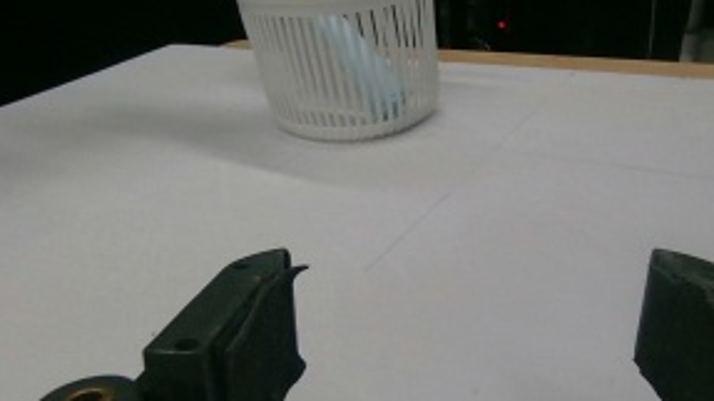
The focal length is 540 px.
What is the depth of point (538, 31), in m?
1.69
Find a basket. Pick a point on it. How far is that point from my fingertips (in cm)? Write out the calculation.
Where the fingertips would meet: pixel (467, 302), depth ≈ 11.2 cm
Basket: pixel (342, 41), depth ≈ 31.3 cm
Ahead = object depth - fingertip depth = 31.3 - 11.2 = 20.1 cm
Right of the fingertips ≈ -5.7 cm
Down from the fingertips ≈ -14.0 cm
Straight-line distance = √(ahead² + right² + down²) = √(20.1² + (-5.7)² + (-14.0)²) = 25.1 cm
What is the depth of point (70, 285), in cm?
26.0
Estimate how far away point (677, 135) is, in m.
0.32
